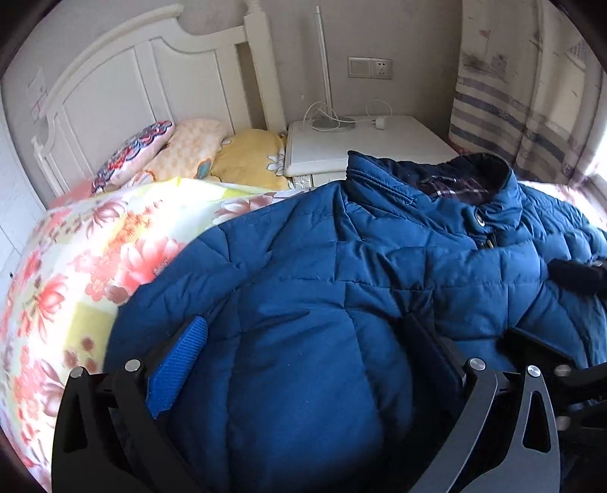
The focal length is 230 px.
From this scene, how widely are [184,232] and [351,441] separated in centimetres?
22.0

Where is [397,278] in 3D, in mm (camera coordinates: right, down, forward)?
(49, 14, 115)

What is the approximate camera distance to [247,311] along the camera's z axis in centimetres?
10.9

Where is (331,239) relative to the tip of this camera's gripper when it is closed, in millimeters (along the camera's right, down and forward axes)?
(17, -42, 19)

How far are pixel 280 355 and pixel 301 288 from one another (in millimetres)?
35

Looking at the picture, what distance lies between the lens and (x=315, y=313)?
10.5 centimetres

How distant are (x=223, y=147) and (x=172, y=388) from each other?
758mm

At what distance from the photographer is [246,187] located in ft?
0.900

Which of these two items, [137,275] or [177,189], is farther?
[177,189]

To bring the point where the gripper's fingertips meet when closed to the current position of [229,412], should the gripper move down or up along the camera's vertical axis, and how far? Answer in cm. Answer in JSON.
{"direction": "down", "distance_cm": 2.9}

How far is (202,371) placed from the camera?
89mm

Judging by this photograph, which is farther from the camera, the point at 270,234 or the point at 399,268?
the point at 270,234

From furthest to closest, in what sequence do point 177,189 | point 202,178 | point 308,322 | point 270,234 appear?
point 202,178, point 177,189, point 270,234, point 308,322

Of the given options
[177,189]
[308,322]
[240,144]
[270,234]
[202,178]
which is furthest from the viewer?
[240,144]

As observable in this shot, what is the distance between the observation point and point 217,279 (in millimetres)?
135

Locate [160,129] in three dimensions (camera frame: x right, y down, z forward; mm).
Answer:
(-458, -386, 564)

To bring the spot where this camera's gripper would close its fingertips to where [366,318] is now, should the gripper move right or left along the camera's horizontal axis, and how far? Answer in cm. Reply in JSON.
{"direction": "right", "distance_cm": 2.9}

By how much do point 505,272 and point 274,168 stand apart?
1.863ft

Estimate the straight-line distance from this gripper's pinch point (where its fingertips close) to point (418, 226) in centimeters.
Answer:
9.7

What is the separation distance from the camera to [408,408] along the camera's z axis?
0.071m

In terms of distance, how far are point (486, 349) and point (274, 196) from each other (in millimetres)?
217

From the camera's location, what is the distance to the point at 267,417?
7.0 cm

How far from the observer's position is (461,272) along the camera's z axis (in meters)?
0.108

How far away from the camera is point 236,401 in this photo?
0.076 meters

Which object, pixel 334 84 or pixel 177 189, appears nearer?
pixel 177 189

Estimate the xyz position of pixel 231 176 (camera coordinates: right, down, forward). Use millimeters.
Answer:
(-198, -200, 587)

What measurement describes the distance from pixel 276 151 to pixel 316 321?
639 millimetres
